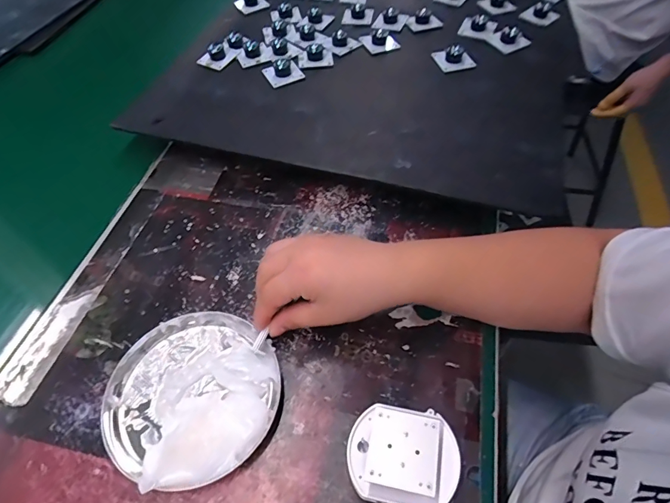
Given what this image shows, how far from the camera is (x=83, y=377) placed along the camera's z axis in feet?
1.087

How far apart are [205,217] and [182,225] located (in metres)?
0.025

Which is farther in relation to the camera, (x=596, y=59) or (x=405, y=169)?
(x=596, y=59)

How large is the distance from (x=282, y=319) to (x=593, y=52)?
1100mm

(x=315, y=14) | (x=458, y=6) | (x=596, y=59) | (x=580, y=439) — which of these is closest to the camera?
(x=580, y=439)

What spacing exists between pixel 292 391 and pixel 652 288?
10.17 inches

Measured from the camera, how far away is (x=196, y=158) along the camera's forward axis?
19.16 inches

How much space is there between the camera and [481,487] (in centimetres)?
27.8

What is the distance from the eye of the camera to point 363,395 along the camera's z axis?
1.033 ft

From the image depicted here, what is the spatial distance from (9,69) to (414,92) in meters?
0.628

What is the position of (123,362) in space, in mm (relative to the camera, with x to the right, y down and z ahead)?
(-168, 89, 328)

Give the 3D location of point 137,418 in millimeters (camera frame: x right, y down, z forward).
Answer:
(-149, 126, 311)

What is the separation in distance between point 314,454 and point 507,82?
503 mm

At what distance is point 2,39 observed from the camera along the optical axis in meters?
0.667

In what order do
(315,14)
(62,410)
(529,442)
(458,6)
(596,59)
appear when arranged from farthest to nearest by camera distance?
(596,59)
(458,6)
(315,14)
(529,442)
(62,410)

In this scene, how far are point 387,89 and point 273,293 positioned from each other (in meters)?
0.304

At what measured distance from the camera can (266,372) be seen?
1.064 ft

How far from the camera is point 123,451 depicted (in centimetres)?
29.6

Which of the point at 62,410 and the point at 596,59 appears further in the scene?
the point at 596,59

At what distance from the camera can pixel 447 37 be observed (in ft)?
1.872

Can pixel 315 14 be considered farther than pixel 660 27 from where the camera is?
No

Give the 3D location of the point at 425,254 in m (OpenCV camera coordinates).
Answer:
(0.068, 0.002, 0.311)

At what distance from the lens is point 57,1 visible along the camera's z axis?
771 millimetres
